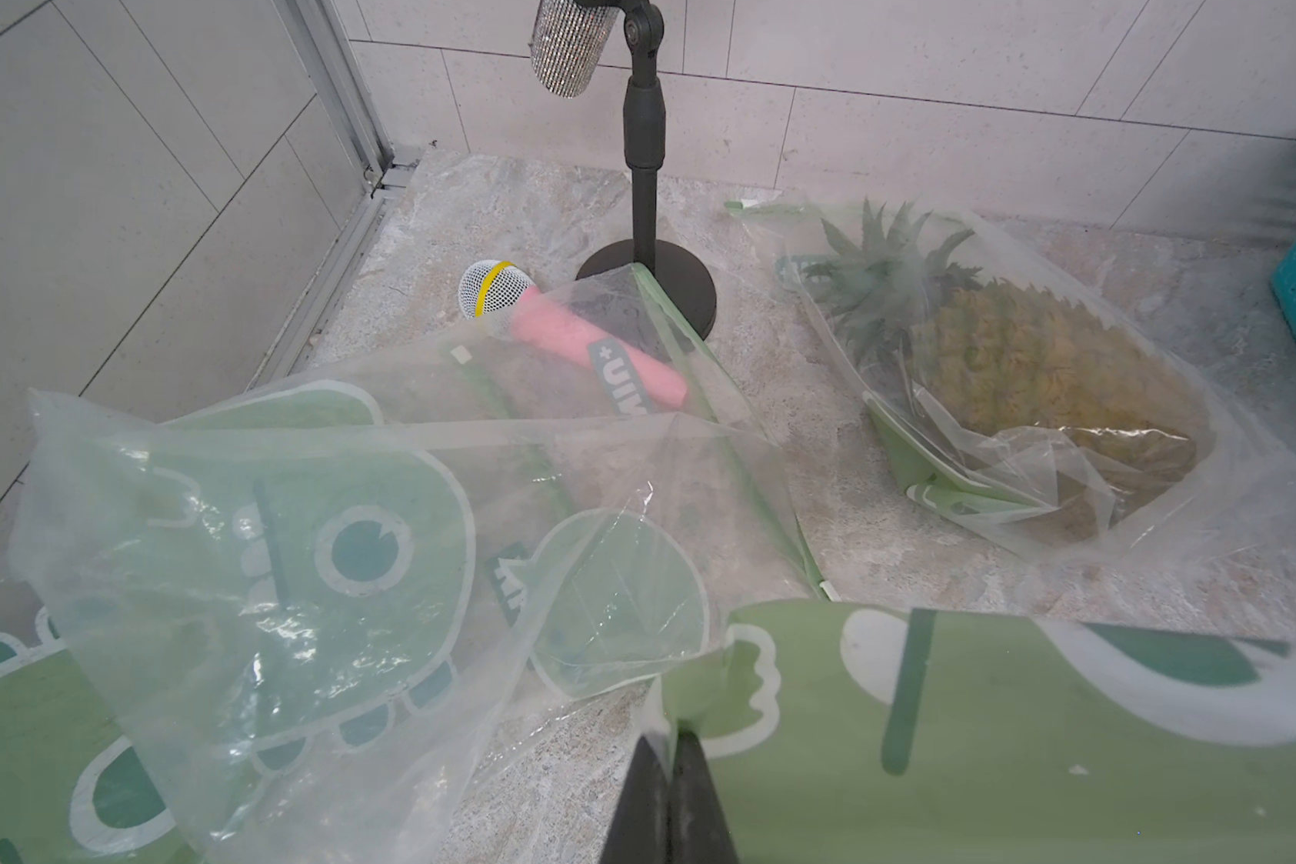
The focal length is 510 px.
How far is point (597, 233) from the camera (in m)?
0.44
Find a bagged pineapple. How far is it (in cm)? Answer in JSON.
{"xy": [1057, 435], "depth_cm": 23.7}
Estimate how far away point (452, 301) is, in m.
0.40
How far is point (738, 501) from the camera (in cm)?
32.8
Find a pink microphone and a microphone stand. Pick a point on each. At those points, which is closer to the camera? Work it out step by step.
Pink microphone: pixel (498, 285), depth ≈ 34.9 cm
Microphone stand: pixel (677, 269), depth ≈ 40.2 cm
Comparison: 34.9 < 40.2
Answer: pink microphone
